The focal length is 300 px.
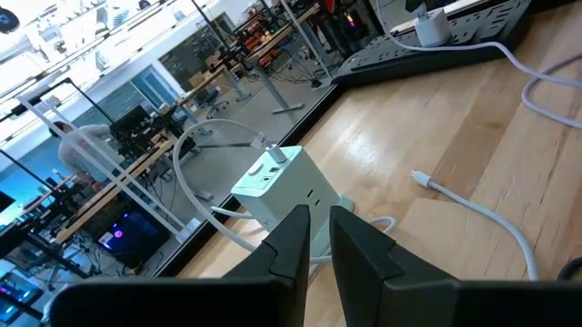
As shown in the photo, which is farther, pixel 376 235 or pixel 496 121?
pixel 496 121

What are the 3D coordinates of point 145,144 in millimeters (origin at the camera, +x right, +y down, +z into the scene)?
(-1579, -226, 3154)

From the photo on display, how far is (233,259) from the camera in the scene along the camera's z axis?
0.362 m

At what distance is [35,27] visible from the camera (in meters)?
3.385

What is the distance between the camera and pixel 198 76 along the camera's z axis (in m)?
4.462

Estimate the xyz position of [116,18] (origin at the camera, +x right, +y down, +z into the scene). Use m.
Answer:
(-2.355, -1.972, 3.900)

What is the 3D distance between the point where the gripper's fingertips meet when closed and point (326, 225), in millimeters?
180

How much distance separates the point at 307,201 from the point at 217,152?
392.5 cm

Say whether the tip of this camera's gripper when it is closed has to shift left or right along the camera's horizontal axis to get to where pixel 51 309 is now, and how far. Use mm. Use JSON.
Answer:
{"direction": "left", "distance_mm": 38}

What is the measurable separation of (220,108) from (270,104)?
90.4cm

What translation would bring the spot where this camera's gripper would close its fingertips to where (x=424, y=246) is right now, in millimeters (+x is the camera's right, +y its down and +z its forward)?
(89, 42, 112)

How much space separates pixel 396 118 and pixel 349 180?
0.113 metres

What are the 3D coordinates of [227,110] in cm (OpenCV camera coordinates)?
(-101.2, -86.3, 458.1)

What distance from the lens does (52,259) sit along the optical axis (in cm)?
282.4

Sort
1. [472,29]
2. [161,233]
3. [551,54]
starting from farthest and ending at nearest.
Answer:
[161,233]
[472,29]
[551,54]

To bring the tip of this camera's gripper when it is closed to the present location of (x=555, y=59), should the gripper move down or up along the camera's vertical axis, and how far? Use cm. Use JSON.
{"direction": "up", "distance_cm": 12.5}

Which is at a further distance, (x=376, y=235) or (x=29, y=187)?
(x=29, y=187)

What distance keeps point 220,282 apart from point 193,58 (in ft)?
16.086

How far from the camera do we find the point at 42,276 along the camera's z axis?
315.4 cm

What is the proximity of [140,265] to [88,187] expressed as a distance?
1.099m

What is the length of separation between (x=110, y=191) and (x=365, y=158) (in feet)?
9.463

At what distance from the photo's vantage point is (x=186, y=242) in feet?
1.415

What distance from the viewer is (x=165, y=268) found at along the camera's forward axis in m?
0.411

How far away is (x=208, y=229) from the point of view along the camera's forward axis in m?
0.444

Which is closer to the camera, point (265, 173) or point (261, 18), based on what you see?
point (265, 173)

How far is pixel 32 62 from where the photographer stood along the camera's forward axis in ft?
11.104

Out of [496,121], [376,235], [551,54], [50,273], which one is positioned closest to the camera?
[376,235]
